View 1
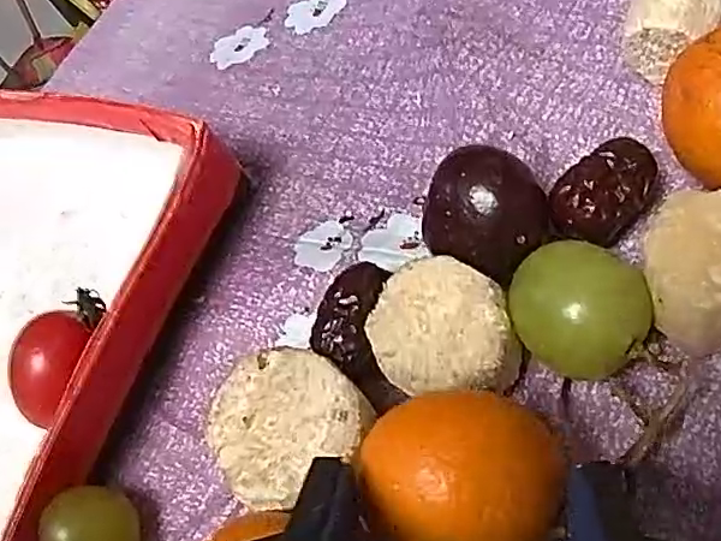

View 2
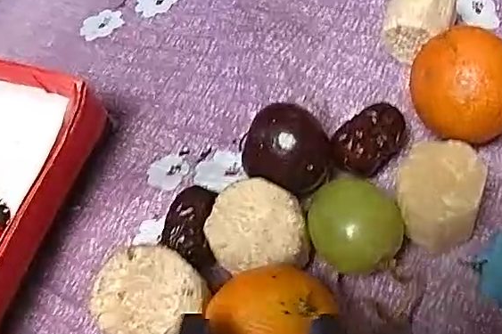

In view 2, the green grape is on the right.
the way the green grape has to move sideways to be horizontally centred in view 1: left.
